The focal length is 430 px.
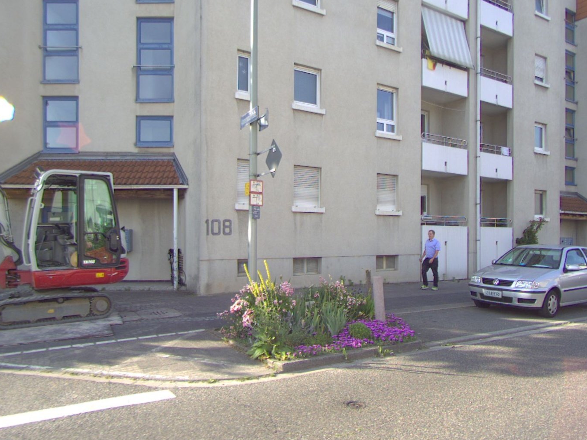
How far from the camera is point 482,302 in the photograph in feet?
32.3

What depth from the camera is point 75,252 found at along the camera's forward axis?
7.09 m

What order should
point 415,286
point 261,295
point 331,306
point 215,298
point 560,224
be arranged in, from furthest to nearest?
point 560,224, point 415,286, point 215,298, point 331,306, point 261,295

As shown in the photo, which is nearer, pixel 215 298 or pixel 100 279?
pixel 100 279

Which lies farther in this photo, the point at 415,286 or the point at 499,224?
the point at 499,224

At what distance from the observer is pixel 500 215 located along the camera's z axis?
17678mm

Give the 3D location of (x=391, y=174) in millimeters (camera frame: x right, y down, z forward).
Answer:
(3214, -1423, 14307)

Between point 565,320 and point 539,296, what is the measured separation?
1.96ft

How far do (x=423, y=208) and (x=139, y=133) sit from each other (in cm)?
1077

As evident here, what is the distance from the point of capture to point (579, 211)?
21.2 metres

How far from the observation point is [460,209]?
16402 millimetres

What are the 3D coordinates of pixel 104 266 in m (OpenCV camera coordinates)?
(-3.33, 0.79, 7.30)

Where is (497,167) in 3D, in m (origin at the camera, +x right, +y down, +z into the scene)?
(7.98, -1.98, 17.36)

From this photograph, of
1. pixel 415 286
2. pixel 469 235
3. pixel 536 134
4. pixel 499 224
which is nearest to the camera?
pixel 415 286

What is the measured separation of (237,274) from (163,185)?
2.98m

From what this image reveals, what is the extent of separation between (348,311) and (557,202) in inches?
680

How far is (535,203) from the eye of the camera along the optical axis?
19.1 meters

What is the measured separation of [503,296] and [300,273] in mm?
5169

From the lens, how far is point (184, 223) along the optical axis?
11180mm

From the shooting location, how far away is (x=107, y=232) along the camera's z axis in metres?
7.26

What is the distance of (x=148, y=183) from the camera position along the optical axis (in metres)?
11.1

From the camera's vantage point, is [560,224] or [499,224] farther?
[560,224]

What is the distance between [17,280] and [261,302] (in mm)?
4549
